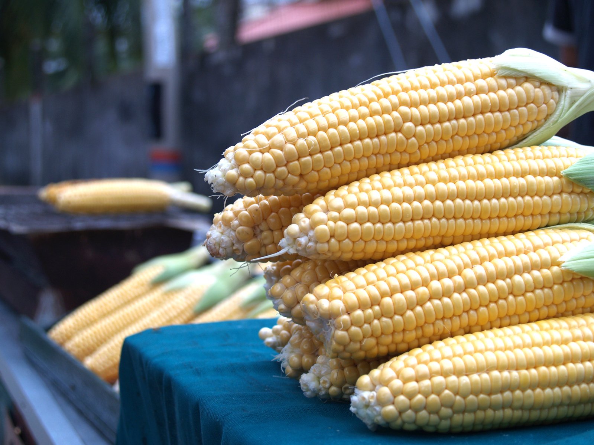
**From where this photo was taken, how far away is the corn cob at (127, 291)?
1. 0.486 m
2. 0.257 m
3. 0.136 m
4. 0.921 m**
4

**How far is the blurred corn cob in background at (121, 196) from where the picture was taken?
1. 1.194 m
2. 2.506 m**
1

**Compute the norm of the vector from point (572, 88) to the green corn husk at (176, 263).
1. 0.487 m
2. 0.746 m**
1

